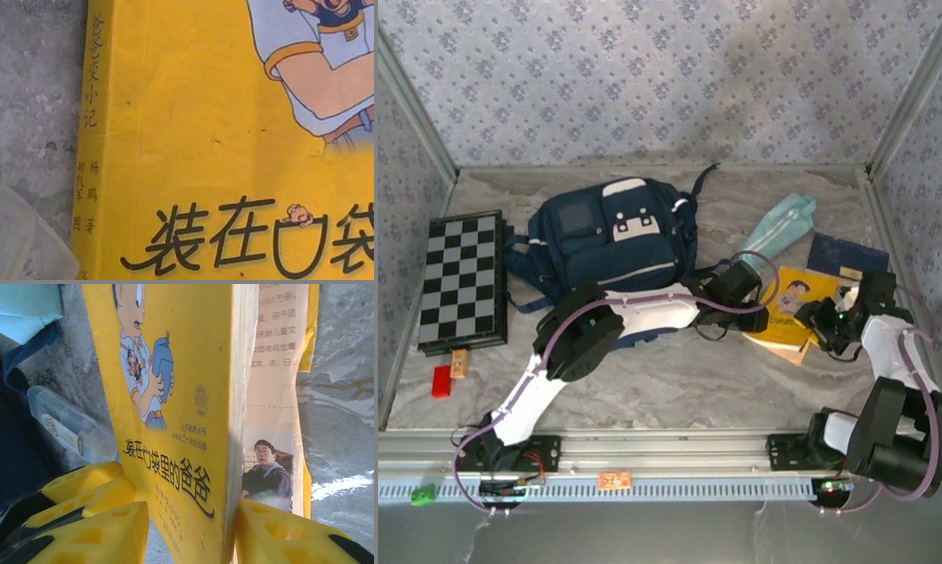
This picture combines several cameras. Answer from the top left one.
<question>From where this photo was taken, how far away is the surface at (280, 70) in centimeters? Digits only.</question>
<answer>10.2</answer>
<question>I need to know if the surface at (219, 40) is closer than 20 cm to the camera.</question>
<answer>yes</answer>
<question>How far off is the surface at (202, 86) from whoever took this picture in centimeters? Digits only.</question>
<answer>9.7</answer>
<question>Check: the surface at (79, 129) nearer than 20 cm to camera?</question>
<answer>yes</answer>
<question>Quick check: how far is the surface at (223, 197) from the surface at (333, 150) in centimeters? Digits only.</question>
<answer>2.8</answer>
